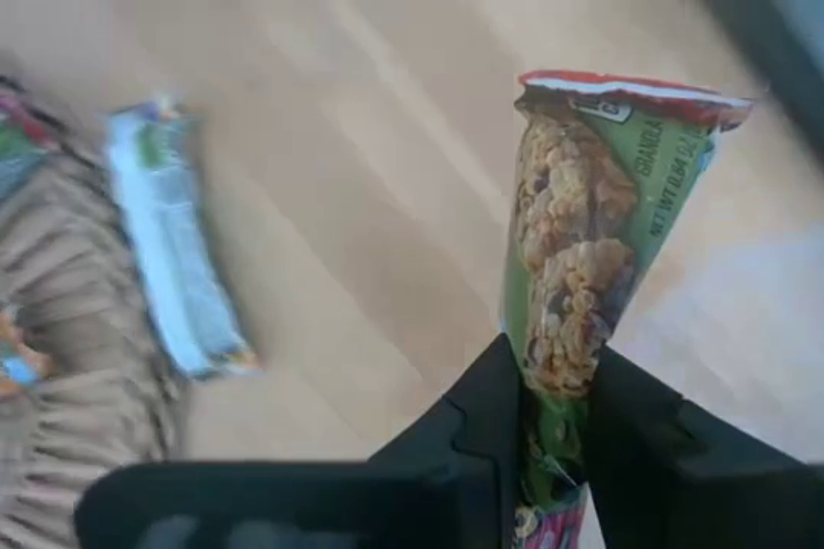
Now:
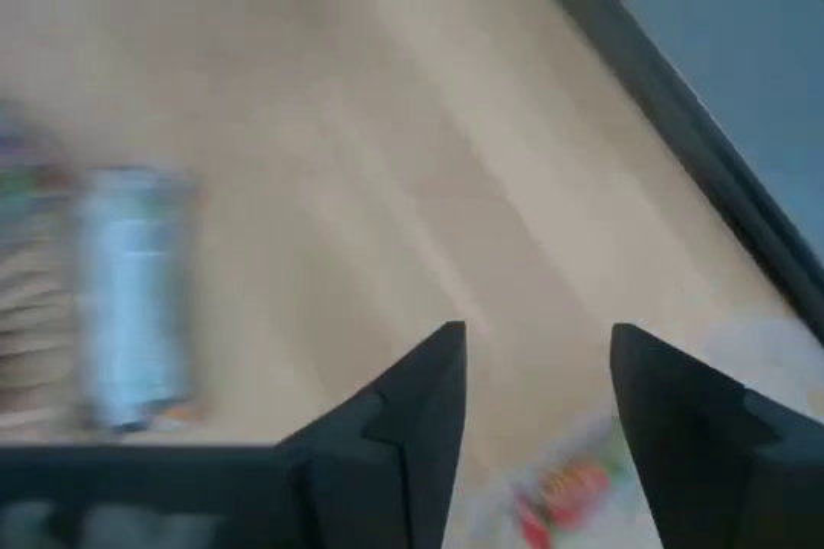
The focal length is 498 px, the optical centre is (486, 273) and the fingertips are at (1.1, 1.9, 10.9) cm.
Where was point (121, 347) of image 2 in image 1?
[171, 304]
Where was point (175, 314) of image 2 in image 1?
[209, 255]
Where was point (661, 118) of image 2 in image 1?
out of view
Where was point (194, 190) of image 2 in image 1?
[200, 116]
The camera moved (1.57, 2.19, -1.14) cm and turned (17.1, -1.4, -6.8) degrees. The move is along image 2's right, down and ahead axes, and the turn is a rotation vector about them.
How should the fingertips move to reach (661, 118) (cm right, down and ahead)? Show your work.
Match in image 1: out of view, so can't triangulate
Depth by eye ~ 30.4 cm
Right of the camera = (x - centre x) * depth / focal length = (661 - 486) * 30.4 / 498 = 10.7 cm
Down from the camera = (y - centre y) * depth / focal length = (118 - 273) * 30.4 / 498 = -9.5 cm
From the fingertips = (right, down, depth) - fingertips = (10.7, -9.5, 30.4) - (1.1, 1.9, 10.9) = (9.6, -11.4, 19.5) cm
Between the fingers? no
